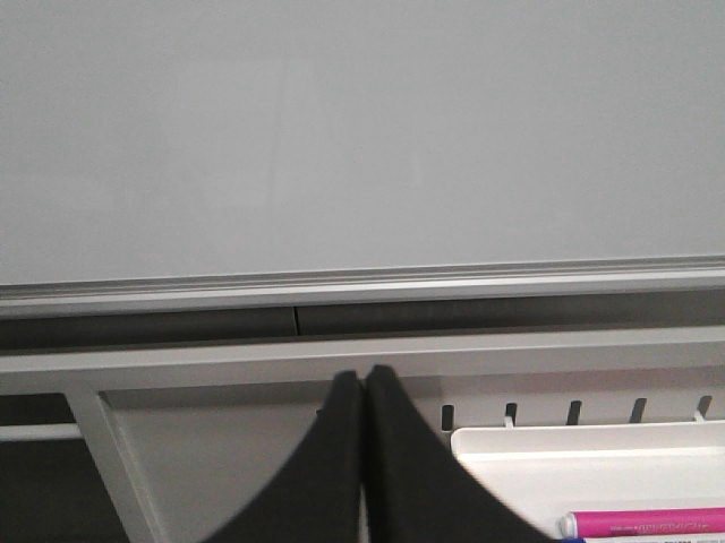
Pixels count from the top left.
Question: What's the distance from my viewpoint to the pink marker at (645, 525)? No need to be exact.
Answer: 13 in

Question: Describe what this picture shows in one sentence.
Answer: A close view of a large, plain whitish-grey panel with a metal-looking frame along its bottom edge, a white tray holding a pink marker at the lower right, and a blurry dark gripper at the bottom centre.

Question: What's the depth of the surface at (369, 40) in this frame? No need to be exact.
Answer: 10 in

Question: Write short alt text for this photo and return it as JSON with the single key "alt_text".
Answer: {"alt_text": "Plain pale panel above a grey frame, with markers in a white tray at the lower right and a dark gripper in the foreground"}

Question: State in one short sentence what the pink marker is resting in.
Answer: The pink marker is in the white tray.

